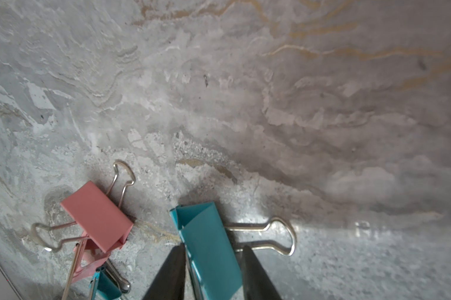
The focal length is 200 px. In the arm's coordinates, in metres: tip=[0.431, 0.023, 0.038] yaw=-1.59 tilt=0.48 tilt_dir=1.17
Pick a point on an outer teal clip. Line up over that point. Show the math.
Outer teal clip: at (207, 263)
Where the gripper would land: (229, 230)
Gap right in the image ≈ -0.006 m
Gap up in the image ≈ -0.011 m
Image right, in the arm's axes = (cos(yaw), sin(yaw)) = (cos(-1.59), sin(-1.59)) = (-0.019, -1.000)
Image up, in the arm's axes = (-sin(yaw), cos(yaw)) = (1.000, -0.019)
Move = gap right × image right + gap up × image up = -0.006 × (-0.019, -1.000) + (-0.011) × (1.000, -0.019) = (-0.011, 0.006) m
Goal = tip + move = (0.431, 0.023) + (-0.011, 0.006) = (0.420, 0.029) m
Distance to move = √((-0.011)² + 0.006²) = 0.013 m
Already lined up (within 0.02 m)? 0.013 < 0.02, so yes
